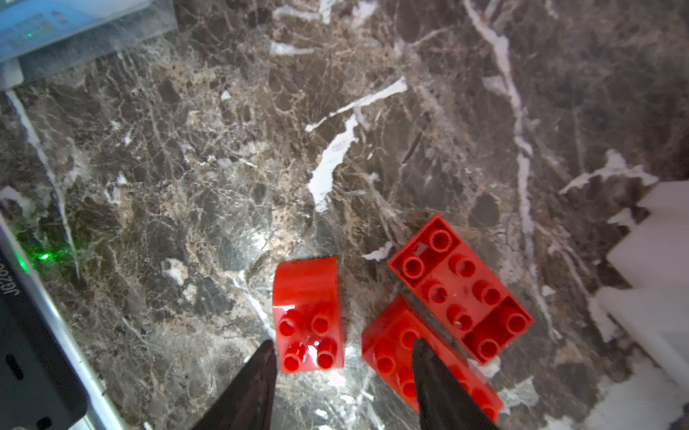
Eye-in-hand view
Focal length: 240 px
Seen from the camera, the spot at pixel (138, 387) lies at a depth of 14.5 centimeters.
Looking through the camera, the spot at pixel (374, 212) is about 12.8 centimeters away.
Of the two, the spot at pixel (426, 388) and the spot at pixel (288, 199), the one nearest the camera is the spot at pixel (426, 388).
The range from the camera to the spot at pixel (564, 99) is 11.9 centimeters.
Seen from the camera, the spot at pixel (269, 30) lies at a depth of 12.5 centimeters.
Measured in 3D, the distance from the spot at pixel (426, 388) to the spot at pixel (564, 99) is 14.0 centimeters.
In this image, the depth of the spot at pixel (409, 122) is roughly 12.4 centimeters.
